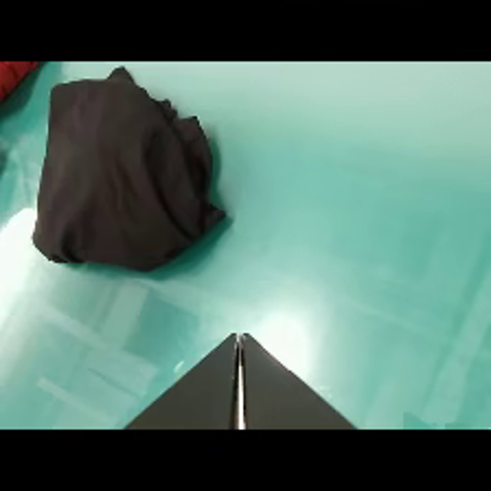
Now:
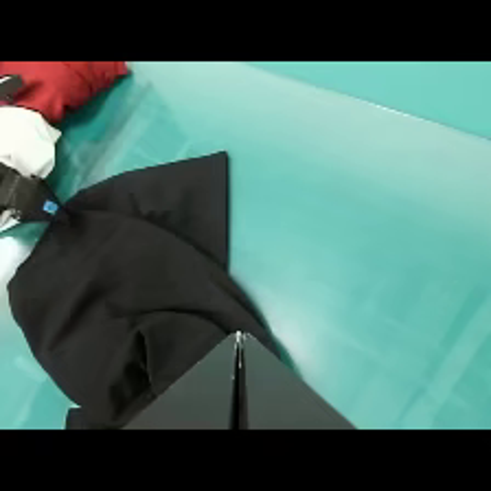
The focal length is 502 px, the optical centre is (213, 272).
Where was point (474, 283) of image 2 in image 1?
[469, 211]
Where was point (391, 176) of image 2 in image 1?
[356, 105]
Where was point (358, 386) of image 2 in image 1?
[349, 353]
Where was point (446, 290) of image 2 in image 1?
[437, 224]
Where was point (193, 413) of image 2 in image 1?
on the gripper
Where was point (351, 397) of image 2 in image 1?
[343, 367]
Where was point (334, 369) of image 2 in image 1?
[319, 337]
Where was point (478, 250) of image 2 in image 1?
[469, 171]
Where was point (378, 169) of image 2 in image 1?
[340, 100]
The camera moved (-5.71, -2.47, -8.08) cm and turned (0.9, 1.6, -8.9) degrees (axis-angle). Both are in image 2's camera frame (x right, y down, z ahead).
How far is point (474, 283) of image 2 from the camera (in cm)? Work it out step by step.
Match in image 1: (469, 211)
Lens distortion: small
Without the rotation = (469, 211) rotated by (-0.9, -1.6, 8.9) degrees = (457, 258)
Shift in y = 258 - 283 = -25 px
Pixels from centre = 258 - 272 = -14 px
Depth = (focal length · move down - pixels from centre · move ahead) / shift = (502 · (-2.47) - (-14) · (-8.08)) / (-25) = (-1239.94 - 113.12) / (-25) = -1353.06 / (-25) = 54.1 cm
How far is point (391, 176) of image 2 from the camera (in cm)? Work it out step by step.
Match in image 1: (356, 105)
Lens distortion: small
Without the rotation = (356, 105) rotated by (-0.9, -1.6, 8.9) degrees = (363, 138)
Shift in y = 138 - 176 = -38 px
Pixels from centre = 138 - 272 = -134 px
Depth = (focal length · move down - pixels from centre · move ahead) / shift = (502 · (-2.47) - (-134) · (-8.08)) / (-38) = (-1239.94 - 1082.72) / (-38) = -2322.66 / (-38) = 61.1 cm
